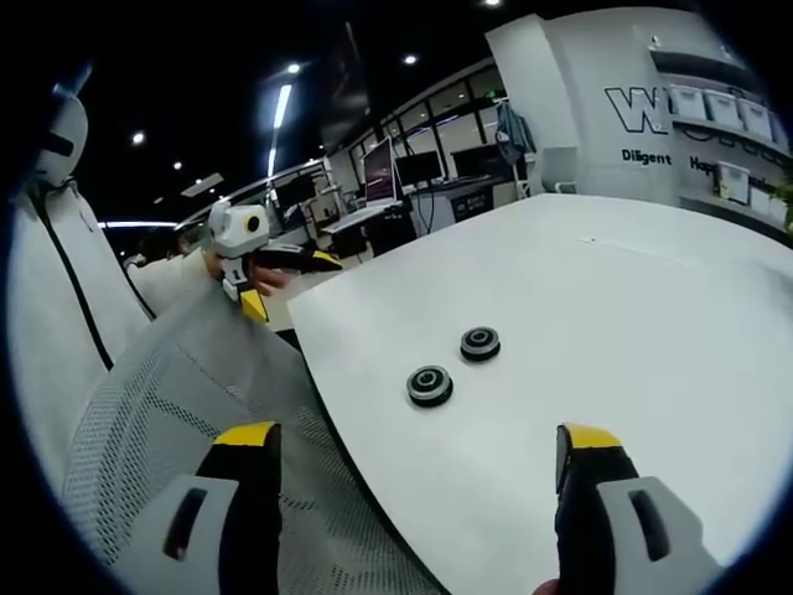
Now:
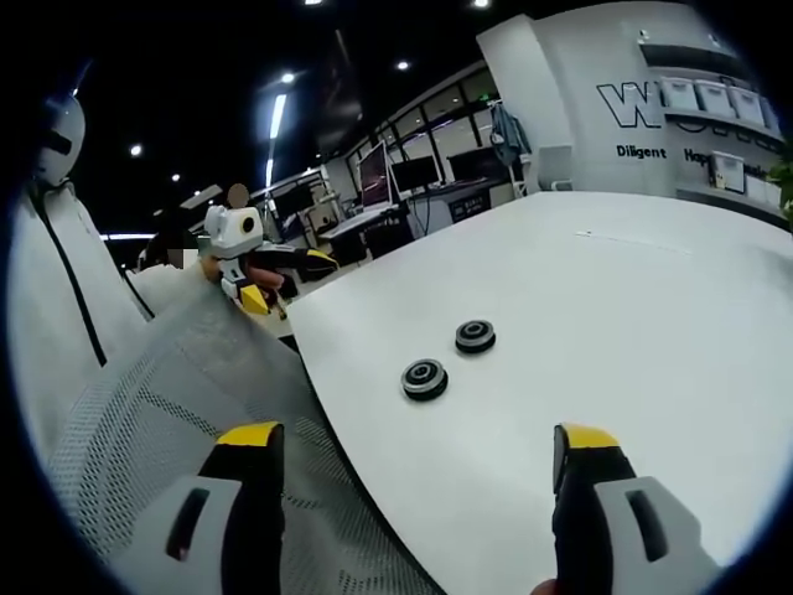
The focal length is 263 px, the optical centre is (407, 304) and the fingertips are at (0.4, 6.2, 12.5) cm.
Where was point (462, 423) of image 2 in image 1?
[468, 429]
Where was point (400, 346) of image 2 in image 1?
[405, 349]
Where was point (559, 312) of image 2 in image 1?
[563, 321]
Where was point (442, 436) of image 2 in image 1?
[448, 443]
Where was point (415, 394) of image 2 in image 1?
[421, 401]
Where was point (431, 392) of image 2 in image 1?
[437, 399]
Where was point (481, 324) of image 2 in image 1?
[486, 331]
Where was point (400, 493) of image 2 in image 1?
[406, 498]
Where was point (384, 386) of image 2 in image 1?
[390, 390]
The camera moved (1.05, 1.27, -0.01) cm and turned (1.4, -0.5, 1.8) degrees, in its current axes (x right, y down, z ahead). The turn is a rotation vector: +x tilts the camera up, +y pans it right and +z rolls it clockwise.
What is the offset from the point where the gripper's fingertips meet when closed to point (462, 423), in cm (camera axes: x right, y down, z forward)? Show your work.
Match in image 1: (468, 429)
Lens distortion: too large to triangulate
Depth by eye ≈ 19.8 cm
Right of the camera ≈ 4.5 cm
Down from the camera ≈ 9.8 cm
From the fingertips = (right, down, depth) - fingertips = (4.5, 9.8, 19.8) - (0.4, 6.2, 12.5) = (4.1, 3.6, 7.3) cm
Is that point where the fingertips would close? no
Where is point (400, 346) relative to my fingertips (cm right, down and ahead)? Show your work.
Match in image 1: (405, 349)
Lens distortion: small
Corrected for the turn = (405, 349) rotated by (-1.4, 0.5, -1.8) degrees = (409, 356)
Parallax in y = 356 - 346 = 10 px
Pixels from centre = 356 - 304 = 52 px
Depth = (focal length * move down - pixels from centre * move ahead) / parallax = (263 * 1.27 - 52 * (-0.01)) / 10 = (334.01 - (-0.52)) / 10 = 334.53 / 10 = 33.5 cm
Right of the camera = (x - centre x) * depth / focal length = (400 - 407) * 33.5 / 263 = -0.9 cm
Down from the camera = (y - centre y) * depth / focal length = (346 - 304) * 33.5 / 263 = 5.3 cm
From the fingertips = (right, down, depth) - fingertips = (-0.9, 5.3, 33.5) - (0.4, 6.2, 12.5) = (-1.3, -0.9, 21.0) cm
Is that point where the fingertips would close? no
